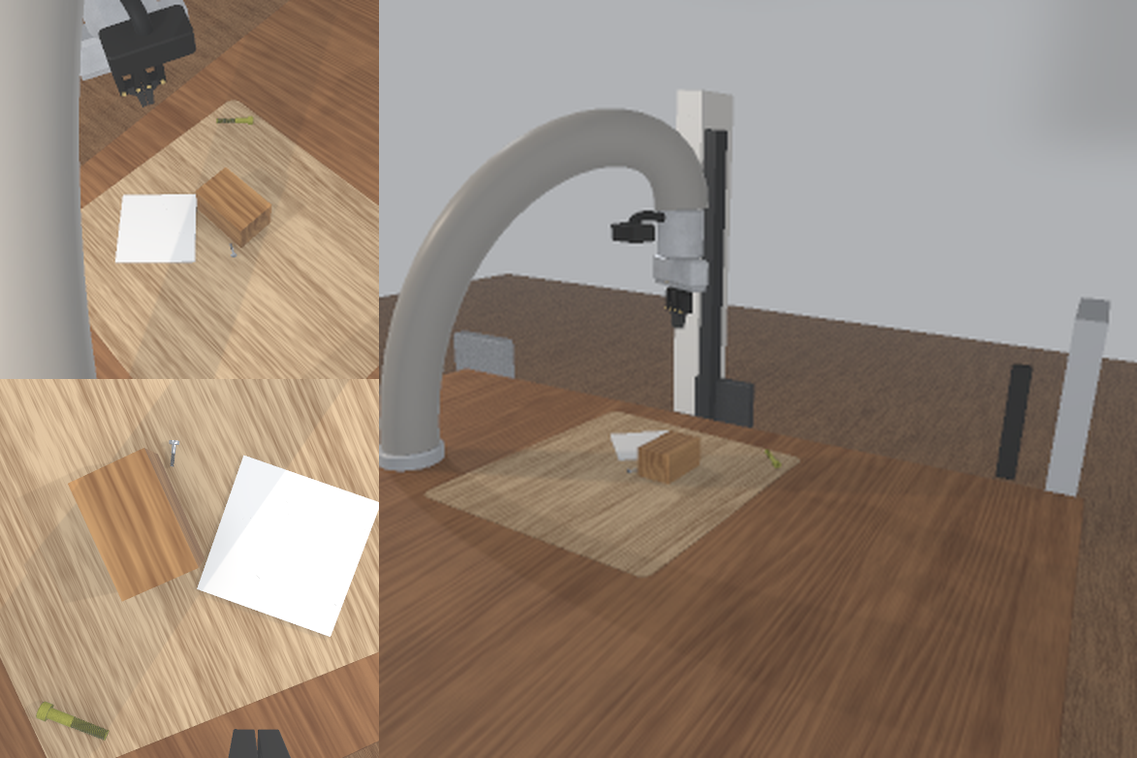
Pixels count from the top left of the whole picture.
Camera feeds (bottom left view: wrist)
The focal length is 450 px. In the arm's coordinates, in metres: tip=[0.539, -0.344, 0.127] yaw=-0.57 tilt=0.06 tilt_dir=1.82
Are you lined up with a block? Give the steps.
Block: at (137, 522)
Spot straight below the gripper: (250, 602)
Gap right in the image ≈ -0.071 m
Gap up in the image ≈ 0.058 m
Image right, in the arm's axes = (cos(yaw), sin(yaw)) = (cos(-0.57), sin(-0.57)) = (0.842, -0.540)
Image up, in the arm's axes = (-sin(yaw), cos(yaw)) = (0.540, 0.842)
Move = gap right × image right + gap up × image up = -0.071 × (0.842, -0.540) + 0.058 × (0.540, 0.842) = (-0.028, 0.087) m
New position = tip + move = (0.539, -0.344) + (-0.028, 0.087) = (0.511, -0.257) m
Length of the move = √((-0.028)² + 0.087²) = 0.091 m
Lined up (within 0.02 m)? 0.091 ≥ 0.02, so no
